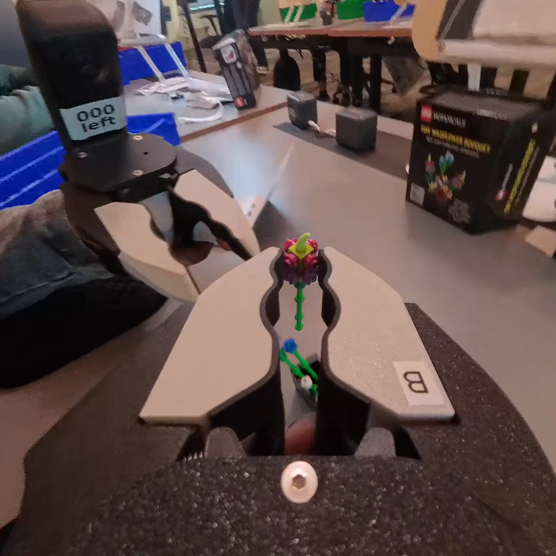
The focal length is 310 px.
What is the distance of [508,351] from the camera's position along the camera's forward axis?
0.238 metres

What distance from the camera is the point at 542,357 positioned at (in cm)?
22.8

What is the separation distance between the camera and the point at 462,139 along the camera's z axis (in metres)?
0.301

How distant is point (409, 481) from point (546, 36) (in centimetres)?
44.9

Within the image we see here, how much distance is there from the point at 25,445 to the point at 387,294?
1.039ft

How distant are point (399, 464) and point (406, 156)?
56.1 centimetres

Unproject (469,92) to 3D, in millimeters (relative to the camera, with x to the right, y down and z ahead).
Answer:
(218, -211, 321)

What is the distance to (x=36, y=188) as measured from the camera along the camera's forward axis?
0.541 m

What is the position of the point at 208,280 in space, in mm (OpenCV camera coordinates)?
(-79, 2, 371)

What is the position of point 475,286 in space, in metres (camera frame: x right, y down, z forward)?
(0.200, 0.008, 0.290)

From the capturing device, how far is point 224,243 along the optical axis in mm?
247

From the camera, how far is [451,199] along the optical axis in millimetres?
346

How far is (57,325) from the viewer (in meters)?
0.337

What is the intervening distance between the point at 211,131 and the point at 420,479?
842 millimetres

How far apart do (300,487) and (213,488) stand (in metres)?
0.015

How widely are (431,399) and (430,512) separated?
24 millimetres

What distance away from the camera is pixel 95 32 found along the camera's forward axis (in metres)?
0.170

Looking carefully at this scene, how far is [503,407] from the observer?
62 millimetres
